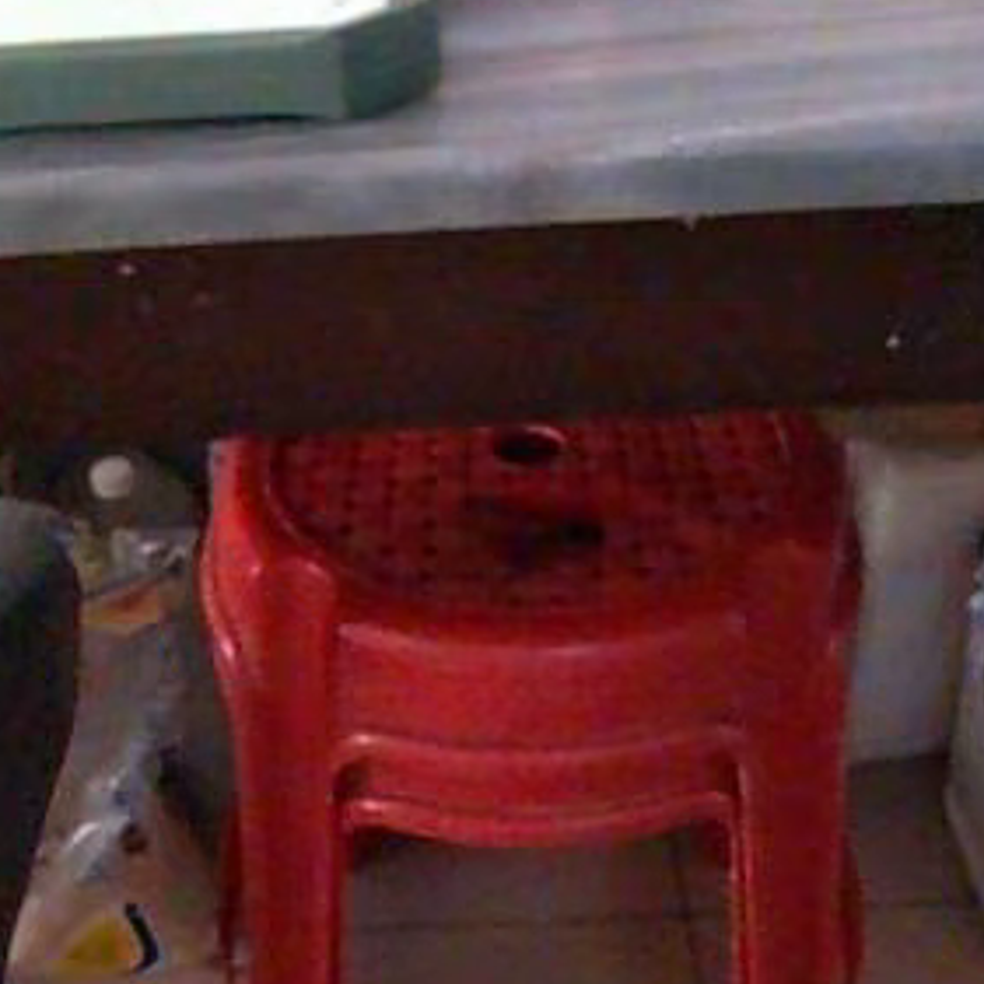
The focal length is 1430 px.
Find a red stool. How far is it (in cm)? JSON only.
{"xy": [572, 632], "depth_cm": 57.4}
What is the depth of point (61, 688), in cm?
9.7
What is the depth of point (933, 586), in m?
0.982
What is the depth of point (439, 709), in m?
0.583
